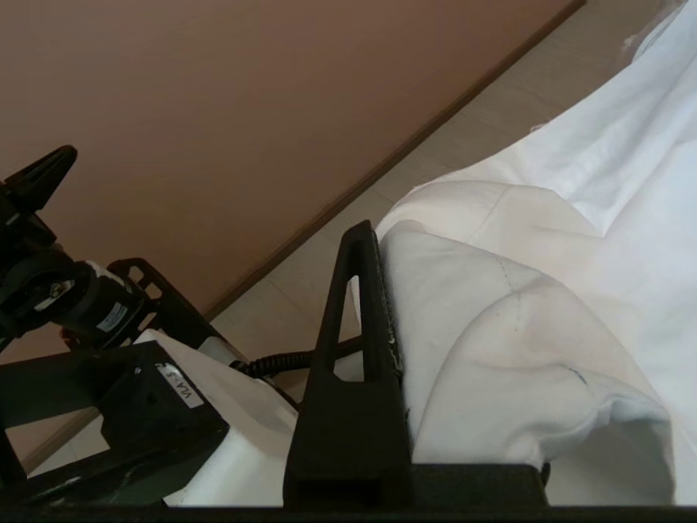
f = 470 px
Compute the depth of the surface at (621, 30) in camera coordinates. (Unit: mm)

1581 mm

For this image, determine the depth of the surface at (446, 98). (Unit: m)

1.387 m

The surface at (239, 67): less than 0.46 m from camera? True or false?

false

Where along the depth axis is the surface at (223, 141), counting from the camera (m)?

0.935 m

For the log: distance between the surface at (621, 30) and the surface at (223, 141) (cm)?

144.5 cm

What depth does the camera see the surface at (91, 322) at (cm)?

58.8 cm

